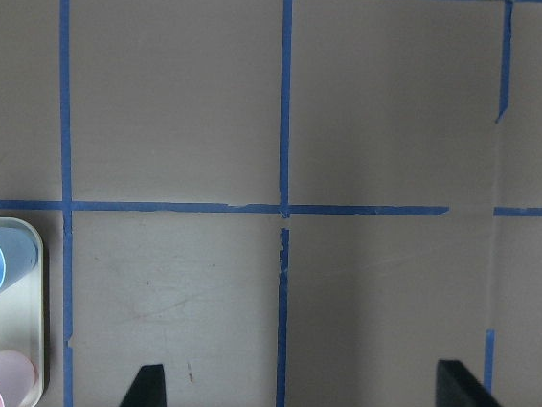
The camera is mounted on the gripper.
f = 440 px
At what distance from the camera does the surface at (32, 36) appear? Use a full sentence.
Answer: The depth of the surface at (32, 36) is 47.7 centimeters.
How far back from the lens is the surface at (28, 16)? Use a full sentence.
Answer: From the viewpoint of this photo, the surface at (28, 16) is 47.5 centimeters away.
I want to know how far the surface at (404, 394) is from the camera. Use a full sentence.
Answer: From the viewpoint of this photo, the surface at (404, 394) is 51.4 centimeters away.
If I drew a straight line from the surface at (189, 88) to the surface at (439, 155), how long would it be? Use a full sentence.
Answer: The surface at (189, 88) and the surface at (439, 155) sit about 28.7 centimeters from each other.
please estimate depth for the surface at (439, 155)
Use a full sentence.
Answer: The range from the camera to the surface at (439, 155) is 50.2 centimeters.
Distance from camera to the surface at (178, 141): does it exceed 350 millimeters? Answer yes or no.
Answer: Yes.
